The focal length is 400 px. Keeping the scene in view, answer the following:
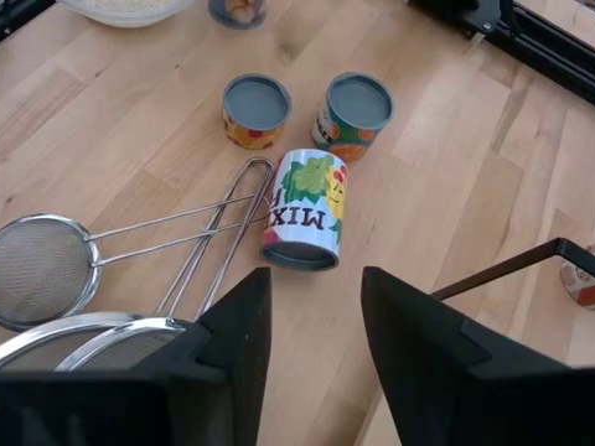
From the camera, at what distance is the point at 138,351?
0.264 meters

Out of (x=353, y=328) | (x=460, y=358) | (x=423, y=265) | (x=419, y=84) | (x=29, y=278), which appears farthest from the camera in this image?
(x=419, y=84)

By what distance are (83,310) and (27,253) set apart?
0.059 metres

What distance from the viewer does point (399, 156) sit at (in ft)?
1.402

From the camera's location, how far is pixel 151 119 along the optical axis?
37.4 cm

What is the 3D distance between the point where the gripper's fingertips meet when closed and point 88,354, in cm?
21.7

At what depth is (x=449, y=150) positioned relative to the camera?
0.447 m

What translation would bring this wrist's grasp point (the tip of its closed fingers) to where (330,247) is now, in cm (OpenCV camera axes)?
(1.8, 0.0, 19.2)

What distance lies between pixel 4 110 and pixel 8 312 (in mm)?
193

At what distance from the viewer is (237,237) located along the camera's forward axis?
34.4 cm

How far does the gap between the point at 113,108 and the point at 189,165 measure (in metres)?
0.092

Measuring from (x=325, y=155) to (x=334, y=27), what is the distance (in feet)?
0.766

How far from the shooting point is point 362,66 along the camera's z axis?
46.6 cm

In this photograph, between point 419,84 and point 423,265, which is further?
point 419,84

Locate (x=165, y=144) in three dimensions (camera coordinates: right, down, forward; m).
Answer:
(-0.123, -0.073, 0.367)

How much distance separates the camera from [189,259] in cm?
33.0

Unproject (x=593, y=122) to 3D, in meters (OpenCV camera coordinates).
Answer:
(0.379, -0.130, 0.523)

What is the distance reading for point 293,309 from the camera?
338mm

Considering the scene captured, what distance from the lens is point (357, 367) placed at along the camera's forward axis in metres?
0.332

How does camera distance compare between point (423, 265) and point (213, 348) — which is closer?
point (213, 348)

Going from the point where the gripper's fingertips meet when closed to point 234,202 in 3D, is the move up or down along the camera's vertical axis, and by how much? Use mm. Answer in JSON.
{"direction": "up", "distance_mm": 37}

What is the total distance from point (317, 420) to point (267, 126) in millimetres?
249

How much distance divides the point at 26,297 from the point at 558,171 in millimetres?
541

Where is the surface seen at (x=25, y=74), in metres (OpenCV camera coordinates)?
(-0.253, -0.138, 0.360)

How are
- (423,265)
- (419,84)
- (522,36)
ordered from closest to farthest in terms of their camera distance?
(423,265) → (419,84) → (522,36)

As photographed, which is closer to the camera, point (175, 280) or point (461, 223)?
point (175, 280)

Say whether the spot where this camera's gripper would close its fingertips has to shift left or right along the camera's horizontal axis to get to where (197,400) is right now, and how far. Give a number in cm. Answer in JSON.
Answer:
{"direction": "left", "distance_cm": 1.7}
